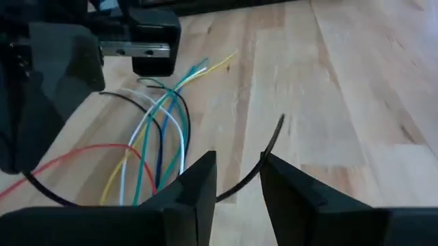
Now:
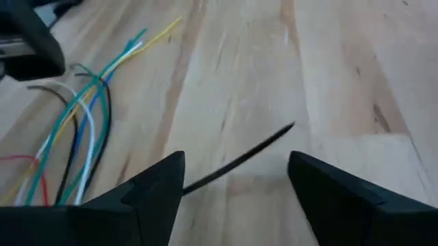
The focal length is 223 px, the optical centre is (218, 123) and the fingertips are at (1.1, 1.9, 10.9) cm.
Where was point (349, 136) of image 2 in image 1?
[386, 144]
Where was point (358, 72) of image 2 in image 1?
[386, 104]
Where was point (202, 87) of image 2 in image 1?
[265, 105]
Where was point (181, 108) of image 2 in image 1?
[251, 118]
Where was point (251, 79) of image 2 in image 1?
[305, 103]
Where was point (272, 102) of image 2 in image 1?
[325, 119]
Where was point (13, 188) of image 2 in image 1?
[116, 167]
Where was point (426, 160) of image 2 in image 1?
out of view
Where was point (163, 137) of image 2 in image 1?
[240, 138]
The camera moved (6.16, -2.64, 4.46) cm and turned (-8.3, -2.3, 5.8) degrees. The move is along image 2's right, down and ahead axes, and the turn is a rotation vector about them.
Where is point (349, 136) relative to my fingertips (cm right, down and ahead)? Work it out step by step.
In image 1: (386, 144)
Lens distortion: small
With the camera's turn undone = (386, 144) rotated by (8.3, 2.3, -5.8) degrees = (401, 94)
Disparity in x = 401 - 349 = 52 px
Pixels from centre = 401 - 218 = 183 px
Depth = (focal length * move right - pixels from centre * move ahead) / disparity = (223 * 6.16 - 183 * 4.46) / 52 = (1373.68 - 816.18) / 52 = 557.5 / 52 = 10.7 cm
Right of the camera = (x - centre x) * depth / focal length = (349 - 218) * 10.7 / 223 = 6.3 cm
Down from the camera = (y - centre y) * depth / focal length = (136 - 123) * 10.7 / 223 = 0.6 cm
From the fingertips = (right, down, depth) - fingertips = (6.3, 0.6, 10.7) - (1.1, 1.9, 10.9) = (5.2, -1.3, -0.2) cm
Would closing now pinch that exact spot? no
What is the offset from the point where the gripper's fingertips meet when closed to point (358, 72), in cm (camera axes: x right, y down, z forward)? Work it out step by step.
In image 1: (386, 104)
Lens distortion: small
With the camera's turn undone = (386, 104) rotated by (8.3, 2.3, -5.8) degrees = (401, 51)
Disparity in x = 401 - 358 = 43 px
Pixels from centre = 401 - 218 = 183 px
Depth = (focal length * move right - pixels from centre * move ahead) / disparity = (223 * 6.16 - 183 * 4.46) / 43 = (1373.68 - 816.18) / 43 = 557.5 / 43 = 13.0 cm
Right of the camera = (x - centre x) * depth / focal length = (358 - 218) * 13.0 / 223 = 8.2 cm
Down from the camera = (y - centre y) * depth / focal length = (72 - 123) * 13.0 / 223 = -3.0 cm
From the fingertips = (right, down, depth) - fingertips = (8.2, -3.0, 13.0) - (1.1, 1.9, 10.9) = (7.1, -4.9, 2.1) cm
Would closing now pinch that exact spot? no
